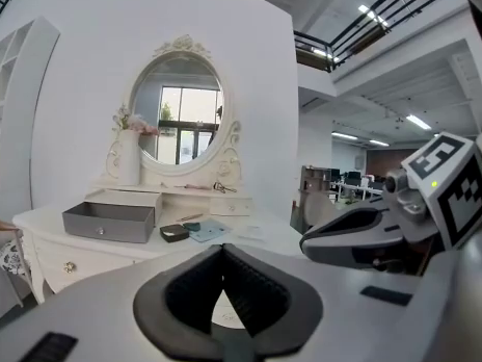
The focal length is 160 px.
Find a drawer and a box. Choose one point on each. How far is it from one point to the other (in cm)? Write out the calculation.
Drawer: at (226, 206), depth ≈ 60.9 cm
Box: at (95, 221), depth ≈ 31.1 cm
Gap in the image plane ≈ 33.0 cm
Depth gap = 60.9 - 31.1 = 29.8 cm
Straight-line distance = sqrt(gap in the image plane^2 + depth gap^2) = sqrt(33.0^2 + 29.8^2) = 44.5 cm
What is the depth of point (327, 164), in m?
3.811
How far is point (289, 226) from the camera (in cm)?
53.2
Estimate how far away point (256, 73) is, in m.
0.726
